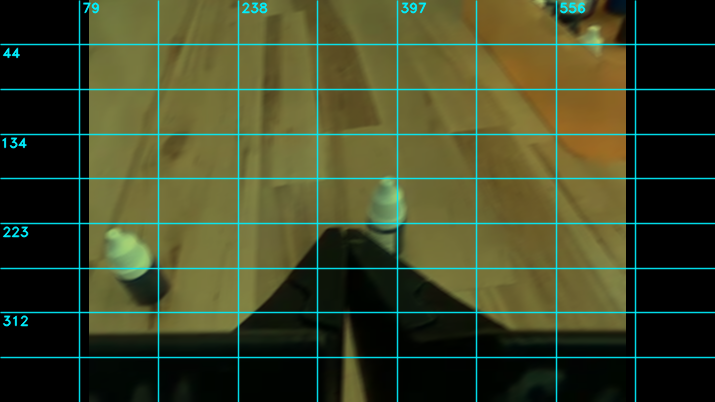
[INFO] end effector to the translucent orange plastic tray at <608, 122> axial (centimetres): 14
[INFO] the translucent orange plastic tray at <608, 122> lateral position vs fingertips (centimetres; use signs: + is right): +16
